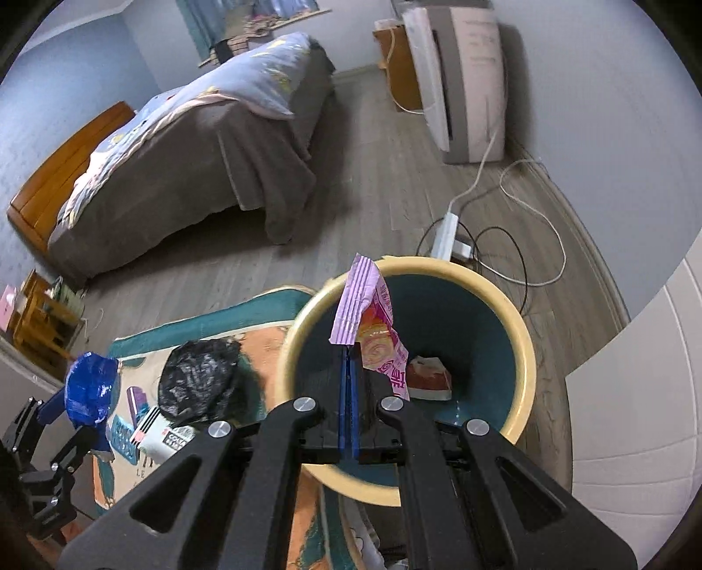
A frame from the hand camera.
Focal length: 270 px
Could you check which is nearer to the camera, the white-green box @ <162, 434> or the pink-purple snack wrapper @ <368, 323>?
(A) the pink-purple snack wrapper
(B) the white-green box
A
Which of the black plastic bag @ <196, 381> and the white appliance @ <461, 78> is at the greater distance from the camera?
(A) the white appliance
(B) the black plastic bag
A
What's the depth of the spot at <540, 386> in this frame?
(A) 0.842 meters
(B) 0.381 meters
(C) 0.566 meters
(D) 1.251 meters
B
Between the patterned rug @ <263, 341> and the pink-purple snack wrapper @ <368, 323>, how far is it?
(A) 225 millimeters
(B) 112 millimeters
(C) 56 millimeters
A
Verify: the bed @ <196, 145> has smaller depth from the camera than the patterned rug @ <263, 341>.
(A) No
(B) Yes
A
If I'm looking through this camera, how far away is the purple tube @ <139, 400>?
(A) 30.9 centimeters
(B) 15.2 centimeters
A
